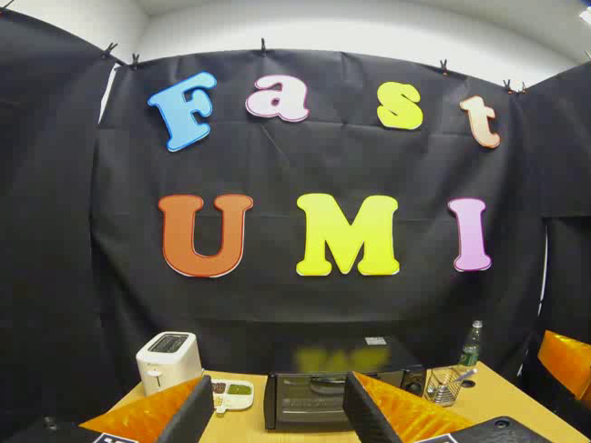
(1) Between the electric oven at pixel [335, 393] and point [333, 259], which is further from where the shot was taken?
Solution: Point [333, 259], by depth.
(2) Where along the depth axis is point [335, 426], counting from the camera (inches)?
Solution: Maybe 17.7 inches.
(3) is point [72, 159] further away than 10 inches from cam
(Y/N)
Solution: Y
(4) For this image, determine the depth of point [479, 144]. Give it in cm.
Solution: I'd say 87.7 centimeters.
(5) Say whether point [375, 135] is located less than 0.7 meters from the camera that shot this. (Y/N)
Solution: N
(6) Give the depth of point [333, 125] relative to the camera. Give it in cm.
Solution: About 96.8 centimeters from the camera.
